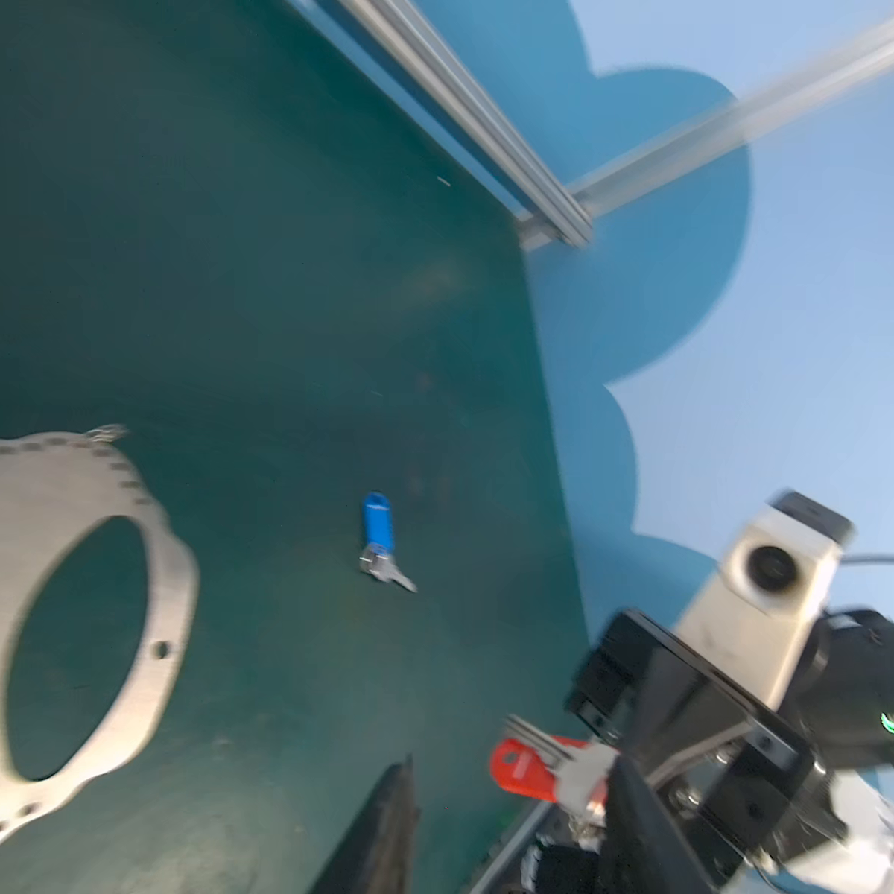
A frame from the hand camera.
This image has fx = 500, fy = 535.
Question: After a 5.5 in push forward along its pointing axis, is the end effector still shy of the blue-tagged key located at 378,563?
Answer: Yes

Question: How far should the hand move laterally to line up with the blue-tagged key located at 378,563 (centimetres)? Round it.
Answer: Roughly 10 cm left.

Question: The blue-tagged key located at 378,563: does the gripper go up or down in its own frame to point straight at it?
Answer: It's down.

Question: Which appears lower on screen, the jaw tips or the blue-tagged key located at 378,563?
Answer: In the 2D image, the jaw tips appear lower than the blue-tagged key located at 378,563.

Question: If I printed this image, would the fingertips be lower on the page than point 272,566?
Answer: Yes.

